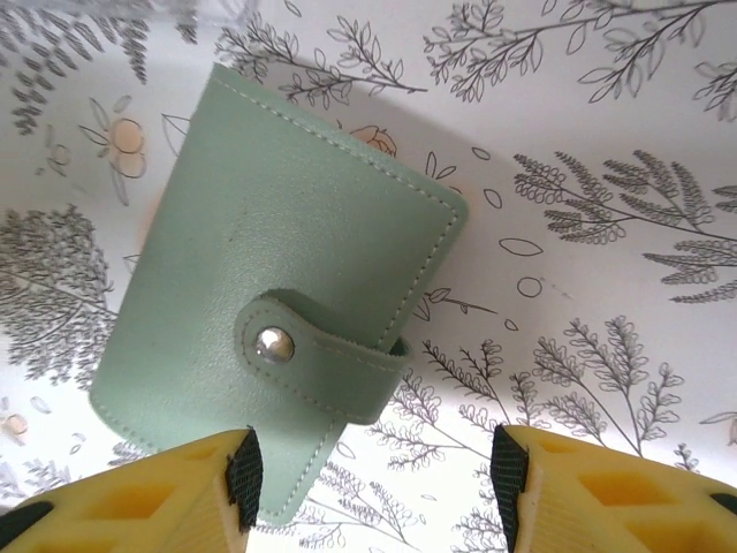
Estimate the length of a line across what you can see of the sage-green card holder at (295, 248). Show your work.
Actual size ~ 7.5 cm
Edge pixels: (143, 250), (405, 364)
Size in pixels = sqrt((405 - 143)**2 + (364 - 250)**2) = 286 px
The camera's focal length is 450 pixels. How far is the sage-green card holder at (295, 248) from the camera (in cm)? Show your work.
Distance = focal length * actual size / size in pixels = 450 * 7.5 / 286 = 11.8 cm
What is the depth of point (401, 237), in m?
0.105
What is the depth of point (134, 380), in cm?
12.5
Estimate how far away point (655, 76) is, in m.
0.108
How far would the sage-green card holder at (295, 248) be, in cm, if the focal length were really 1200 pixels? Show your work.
Distance = focal length * actual size / size in pixels = 1200 * 7.5 / 286 = 31.5 cm
